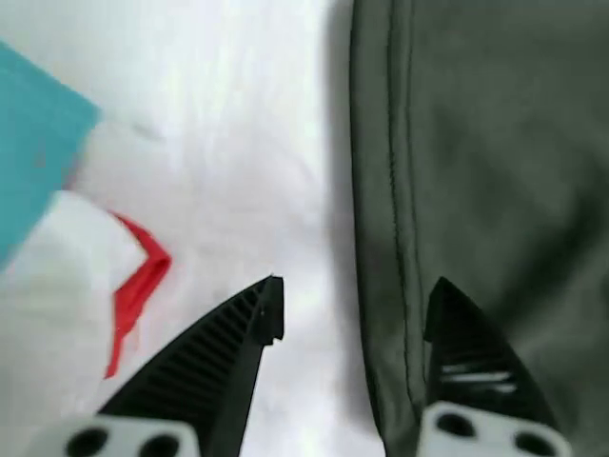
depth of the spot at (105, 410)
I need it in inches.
3.1in
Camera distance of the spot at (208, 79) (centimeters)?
15.1cm
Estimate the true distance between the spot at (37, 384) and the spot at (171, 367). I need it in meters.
0.038m
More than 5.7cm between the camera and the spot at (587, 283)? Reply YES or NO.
YES
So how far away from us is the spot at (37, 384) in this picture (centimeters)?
10.3cm
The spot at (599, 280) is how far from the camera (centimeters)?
14.0cm
